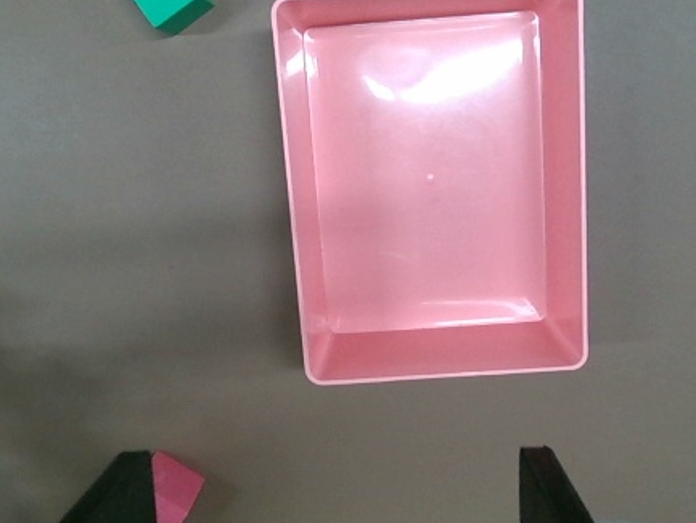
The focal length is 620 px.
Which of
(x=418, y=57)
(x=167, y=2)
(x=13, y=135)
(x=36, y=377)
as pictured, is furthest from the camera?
(x=36, y=377)

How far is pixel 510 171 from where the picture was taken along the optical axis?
0.585 m

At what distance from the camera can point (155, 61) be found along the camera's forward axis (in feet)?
1.925

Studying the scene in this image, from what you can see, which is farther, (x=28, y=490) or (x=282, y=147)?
(x=28, y=490)

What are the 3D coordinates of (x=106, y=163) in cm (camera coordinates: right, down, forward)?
(-23.5, -9.6, 61.3)

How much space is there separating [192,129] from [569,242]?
36.6cm

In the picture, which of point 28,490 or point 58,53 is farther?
point 28,490

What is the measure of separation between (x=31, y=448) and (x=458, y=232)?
51.0 cm

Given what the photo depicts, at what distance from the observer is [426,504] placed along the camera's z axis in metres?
0.675

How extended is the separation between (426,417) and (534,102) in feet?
1.098

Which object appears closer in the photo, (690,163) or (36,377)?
(690,163)

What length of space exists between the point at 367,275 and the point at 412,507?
261 mm

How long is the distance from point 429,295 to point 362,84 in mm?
215

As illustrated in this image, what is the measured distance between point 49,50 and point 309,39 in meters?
0.249

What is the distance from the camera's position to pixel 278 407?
2.167ft

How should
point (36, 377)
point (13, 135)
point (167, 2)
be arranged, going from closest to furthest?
point (167, 2) → point (13, 135) → point (36, 377)

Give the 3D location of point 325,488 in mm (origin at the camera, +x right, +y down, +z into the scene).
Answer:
(-23, 242, 679)

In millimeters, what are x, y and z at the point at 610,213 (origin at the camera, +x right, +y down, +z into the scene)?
(254, -47, 589)

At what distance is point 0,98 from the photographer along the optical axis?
605 mm

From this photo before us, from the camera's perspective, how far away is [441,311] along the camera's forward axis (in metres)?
0.623

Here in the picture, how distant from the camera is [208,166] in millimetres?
607

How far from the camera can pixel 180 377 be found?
66.0cm

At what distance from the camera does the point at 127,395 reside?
26.33 inches
